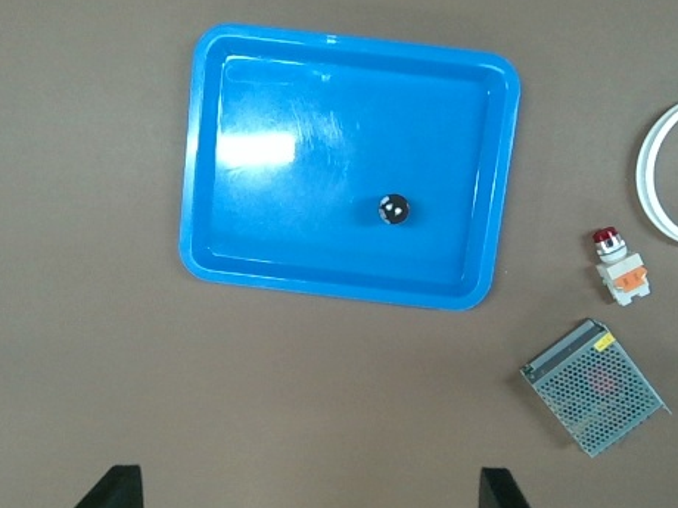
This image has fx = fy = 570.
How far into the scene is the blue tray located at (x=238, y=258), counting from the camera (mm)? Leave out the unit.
632
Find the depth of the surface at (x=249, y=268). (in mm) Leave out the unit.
621
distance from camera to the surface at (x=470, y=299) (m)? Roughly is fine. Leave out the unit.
0.60
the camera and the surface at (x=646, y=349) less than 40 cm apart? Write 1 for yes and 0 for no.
0
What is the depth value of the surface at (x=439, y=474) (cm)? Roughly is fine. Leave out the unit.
65
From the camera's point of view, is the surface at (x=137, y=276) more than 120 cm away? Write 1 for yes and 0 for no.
0
